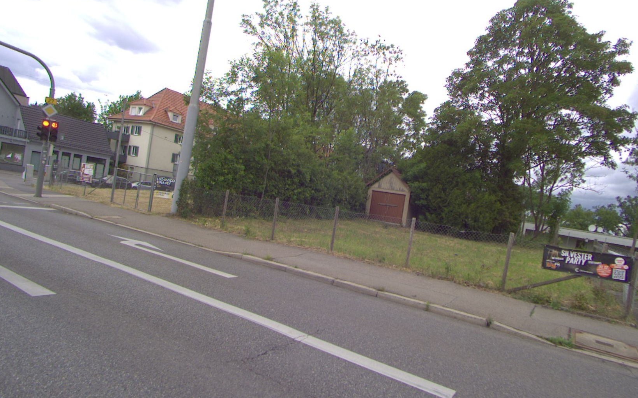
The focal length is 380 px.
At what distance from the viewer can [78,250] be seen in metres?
7.56

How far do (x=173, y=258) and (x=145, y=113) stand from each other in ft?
180

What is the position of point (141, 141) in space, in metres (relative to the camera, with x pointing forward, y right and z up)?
(55.40, -24.98, 7.87)

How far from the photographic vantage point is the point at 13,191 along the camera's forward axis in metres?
17.9

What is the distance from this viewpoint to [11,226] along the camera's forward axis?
9.34 m

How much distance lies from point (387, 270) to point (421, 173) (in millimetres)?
16537

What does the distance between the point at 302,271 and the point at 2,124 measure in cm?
5119

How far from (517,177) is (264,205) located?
1672cm

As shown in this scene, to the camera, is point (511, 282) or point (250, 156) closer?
point (511, 282)

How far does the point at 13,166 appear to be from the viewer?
139 feet

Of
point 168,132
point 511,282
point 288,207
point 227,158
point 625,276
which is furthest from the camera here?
point 168,132

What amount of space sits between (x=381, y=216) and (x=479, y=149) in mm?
8250

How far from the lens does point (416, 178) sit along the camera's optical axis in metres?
25.6

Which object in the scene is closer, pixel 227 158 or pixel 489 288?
pixel 489 288

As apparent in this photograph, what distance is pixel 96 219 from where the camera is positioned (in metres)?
12.8

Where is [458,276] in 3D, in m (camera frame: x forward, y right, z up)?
(9.25, 3.41, -1.82)

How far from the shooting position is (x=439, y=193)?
79.2ft

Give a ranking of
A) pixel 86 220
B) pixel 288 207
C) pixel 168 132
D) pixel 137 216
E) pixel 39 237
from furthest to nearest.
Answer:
pixel 168 132
pixel 288 207
pixel 137 216
pixel 86 220
pixel 39 237

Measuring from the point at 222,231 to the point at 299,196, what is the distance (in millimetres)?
6685

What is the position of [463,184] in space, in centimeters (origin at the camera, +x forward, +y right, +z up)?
(2406, 918, 85)

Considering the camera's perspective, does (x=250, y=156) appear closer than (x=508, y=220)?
Yes

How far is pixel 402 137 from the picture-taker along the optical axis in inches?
1640

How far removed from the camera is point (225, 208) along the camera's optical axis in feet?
43.7
